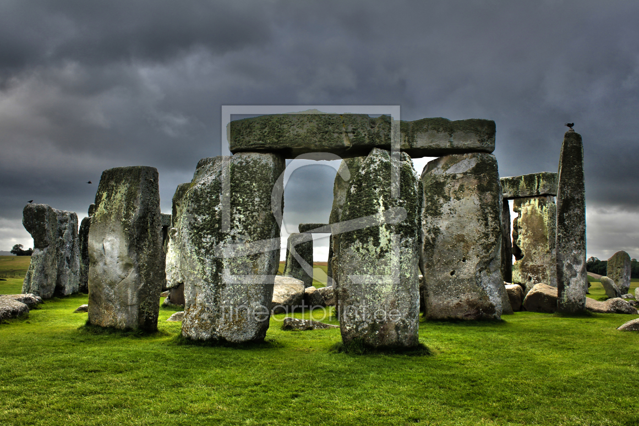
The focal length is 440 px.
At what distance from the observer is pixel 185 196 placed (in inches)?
262

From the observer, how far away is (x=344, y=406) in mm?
3891

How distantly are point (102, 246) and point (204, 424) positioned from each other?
4.71m

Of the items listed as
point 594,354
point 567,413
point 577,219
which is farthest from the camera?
point 577,219

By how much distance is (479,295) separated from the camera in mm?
9305

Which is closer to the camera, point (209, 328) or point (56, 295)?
point (209, 328)

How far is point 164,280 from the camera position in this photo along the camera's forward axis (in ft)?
49.8

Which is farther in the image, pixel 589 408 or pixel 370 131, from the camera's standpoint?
pixel 370 131

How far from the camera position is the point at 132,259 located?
23.1 ft

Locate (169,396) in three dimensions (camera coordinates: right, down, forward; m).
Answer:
(-1.40, 1.71, 4.05)

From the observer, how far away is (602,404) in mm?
4021

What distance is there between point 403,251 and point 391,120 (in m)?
2.08

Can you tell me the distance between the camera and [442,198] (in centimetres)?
989

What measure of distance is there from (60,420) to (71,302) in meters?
10.3

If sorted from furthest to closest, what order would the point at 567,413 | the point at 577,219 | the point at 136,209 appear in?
the point at 577,219 > the point at 136,209 > the point at 567,413

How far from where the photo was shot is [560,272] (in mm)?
10315

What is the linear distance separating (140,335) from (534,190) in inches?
531

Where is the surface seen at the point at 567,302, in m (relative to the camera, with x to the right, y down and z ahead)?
(5.73, 2.07, 10.24)

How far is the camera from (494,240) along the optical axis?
30.9 feet

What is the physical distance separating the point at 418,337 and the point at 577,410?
2832 millimetres

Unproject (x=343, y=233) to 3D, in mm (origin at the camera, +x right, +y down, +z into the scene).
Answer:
(328, 273, 5968)

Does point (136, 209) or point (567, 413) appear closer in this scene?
point (567, 413)

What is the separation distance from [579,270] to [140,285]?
9.39 m
